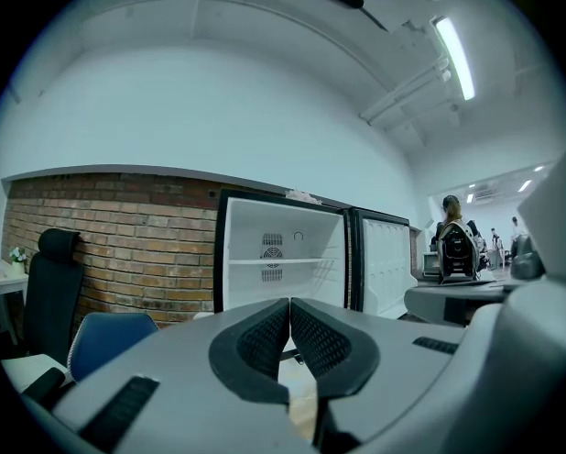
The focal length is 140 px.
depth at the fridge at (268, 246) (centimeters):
58.0
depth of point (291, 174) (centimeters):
80.9
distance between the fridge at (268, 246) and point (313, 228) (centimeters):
21.4
